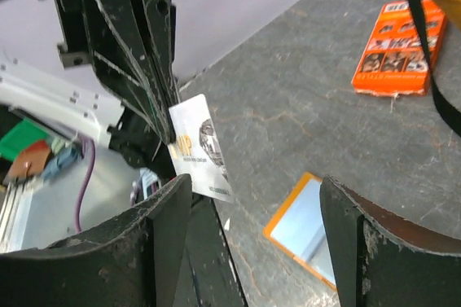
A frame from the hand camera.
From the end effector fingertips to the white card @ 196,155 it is 4.6 centimeters.
